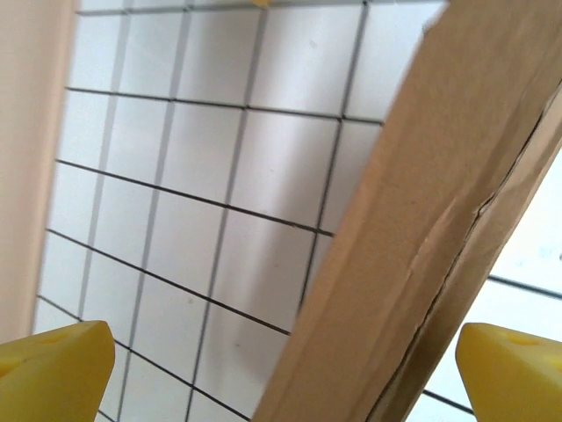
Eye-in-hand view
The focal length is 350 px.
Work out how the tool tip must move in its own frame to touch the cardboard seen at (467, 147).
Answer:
Right 5 cm; up 4 cm; forward 3 cm.
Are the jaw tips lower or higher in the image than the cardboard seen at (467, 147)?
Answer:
Lower.
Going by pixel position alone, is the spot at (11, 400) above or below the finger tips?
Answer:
Below.
